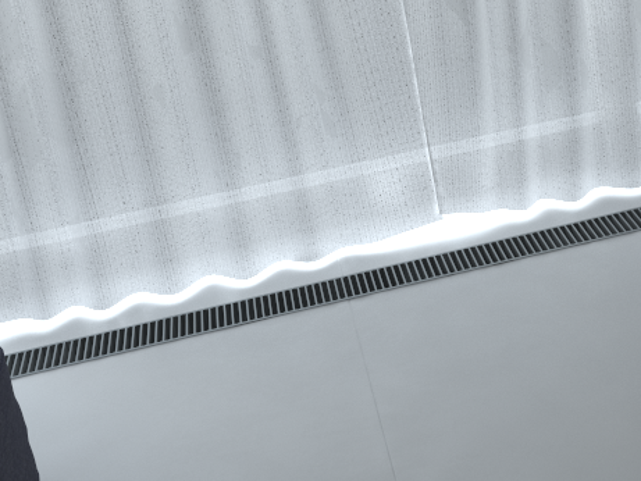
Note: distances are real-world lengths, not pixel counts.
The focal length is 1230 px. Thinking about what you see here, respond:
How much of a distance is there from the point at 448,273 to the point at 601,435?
70 cm

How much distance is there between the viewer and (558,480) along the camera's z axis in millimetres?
2064

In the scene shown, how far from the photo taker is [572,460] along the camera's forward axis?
2099 millimetres

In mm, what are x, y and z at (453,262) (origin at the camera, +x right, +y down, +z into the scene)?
(307, 50, 2856)

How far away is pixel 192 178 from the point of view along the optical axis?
286 centimetres

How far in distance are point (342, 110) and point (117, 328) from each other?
0.68 meters

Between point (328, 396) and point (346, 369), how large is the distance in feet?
0.31

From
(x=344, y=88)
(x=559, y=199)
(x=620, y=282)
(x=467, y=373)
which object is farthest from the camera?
(x=559, y=199)

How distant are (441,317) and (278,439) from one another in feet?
1.51

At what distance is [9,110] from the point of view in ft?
8.85

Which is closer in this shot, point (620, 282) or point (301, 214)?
point (620, 282)

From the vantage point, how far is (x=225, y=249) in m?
2.90

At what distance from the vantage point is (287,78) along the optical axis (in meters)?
2.74

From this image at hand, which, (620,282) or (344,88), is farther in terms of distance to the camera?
(344,88)

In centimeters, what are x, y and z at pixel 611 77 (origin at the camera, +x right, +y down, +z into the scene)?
(68, -38, 283)

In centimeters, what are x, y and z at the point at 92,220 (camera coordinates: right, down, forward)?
(-50, -5, 281)

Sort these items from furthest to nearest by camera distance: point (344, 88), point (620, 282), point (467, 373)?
point (344, 88)
point (620, 282)
point (467, 373)

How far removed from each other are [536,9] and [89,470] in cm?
135

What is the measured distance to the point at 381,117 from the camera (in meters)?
2.82

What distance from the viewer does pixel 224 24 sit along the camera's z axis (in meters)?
2.70

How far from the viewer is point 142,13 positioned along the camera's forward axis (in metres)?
2.67

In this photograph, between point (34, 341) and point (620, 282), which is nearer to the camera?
point (620, 282)

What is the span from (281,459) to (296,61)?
912 mm
